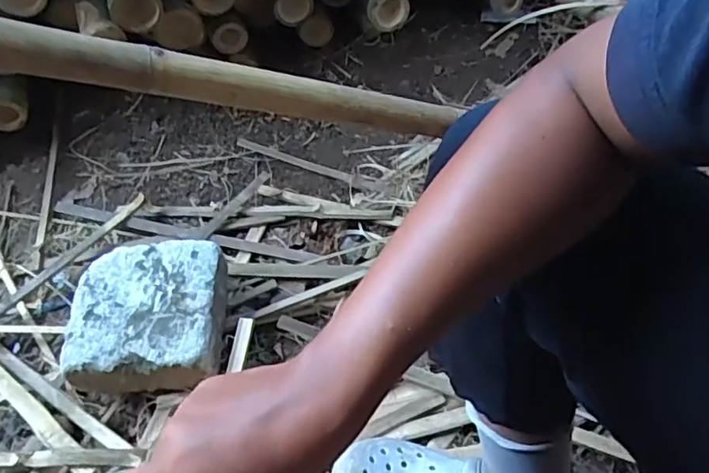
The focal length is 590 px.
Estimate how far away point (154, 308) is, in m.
0.800
